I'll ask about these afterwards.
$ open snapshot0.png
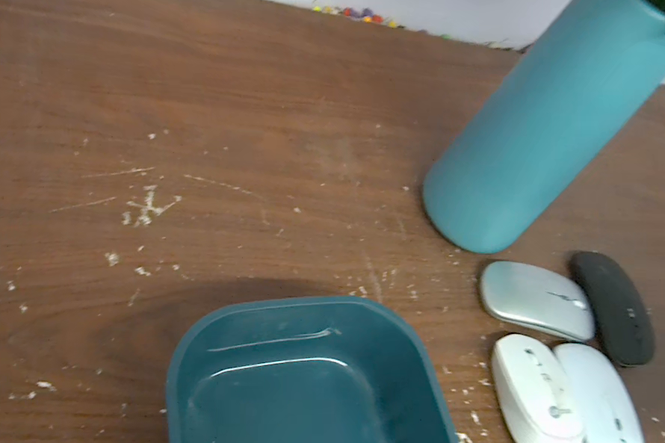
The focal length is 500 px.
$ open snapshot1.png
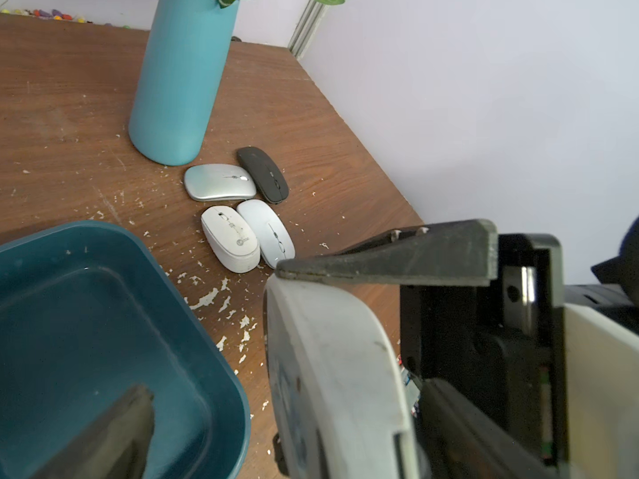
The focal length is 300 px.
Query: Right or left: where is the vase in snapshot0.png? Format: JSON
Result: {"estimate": "right"}
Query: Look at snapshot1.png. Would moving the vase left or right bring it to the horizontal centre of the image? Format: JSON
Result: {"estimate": "right"}
